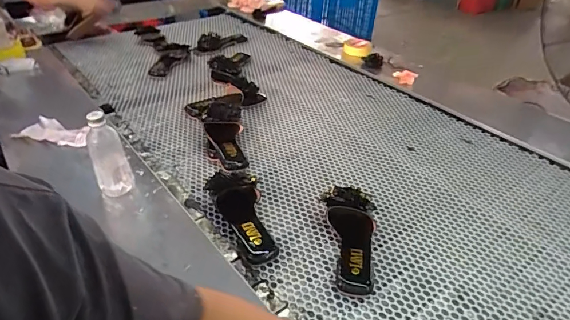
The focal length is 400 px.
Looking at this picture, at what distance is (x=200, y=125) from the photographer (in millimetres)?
1086

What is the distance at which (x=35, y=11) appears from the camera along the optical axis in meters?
1.77

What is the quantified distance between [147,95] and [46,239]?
1074mm

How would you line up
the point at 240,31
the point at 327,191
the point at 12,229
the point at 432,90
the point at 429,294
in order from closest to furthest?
the point at 12,229
the point at 429,294
the point at 327,191
the point at 432,90
the point at 240,31

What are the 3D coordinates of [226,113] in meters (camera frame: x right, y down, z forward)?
(-0.149, -0.119, 1.015)

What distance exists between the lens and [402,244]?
758mm

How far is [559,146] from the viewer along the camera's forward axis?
1.13m

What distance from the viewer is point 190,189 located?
85.4 centimetres

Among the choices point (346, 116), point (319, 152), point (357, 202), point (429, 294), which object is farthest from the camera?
point (346, 116)

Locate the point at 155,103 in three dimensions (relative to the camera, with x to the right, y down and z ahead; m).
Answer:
(-0.392, -0.171, 1.207)

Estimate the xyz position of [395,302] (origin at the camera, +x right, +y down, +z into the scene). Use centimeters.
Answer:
(18.0, 23.4, 65.2)

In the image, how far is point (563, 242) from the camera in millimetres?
782

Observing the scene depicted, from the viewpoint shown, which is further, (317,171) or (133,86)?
(133,86)

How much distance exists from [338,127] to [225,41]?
0.76 meters

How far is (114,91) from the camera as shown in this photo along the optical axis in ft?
4.19

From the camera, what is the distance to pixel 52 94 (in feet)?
4.05

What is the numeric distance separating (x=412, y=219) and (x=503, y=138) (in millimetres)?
452

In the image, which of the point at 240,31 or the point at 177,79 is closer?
the point at 177,79

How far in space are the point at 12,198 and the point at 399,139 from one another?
94.3 centimetres

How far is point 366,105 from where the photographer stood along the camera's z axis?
50.52 inches

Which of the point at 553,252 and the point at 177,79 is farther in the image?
the point at 177,79

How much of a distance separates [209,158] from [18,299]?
2.374 ft

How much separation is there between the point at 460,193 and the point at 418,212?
0.423ft
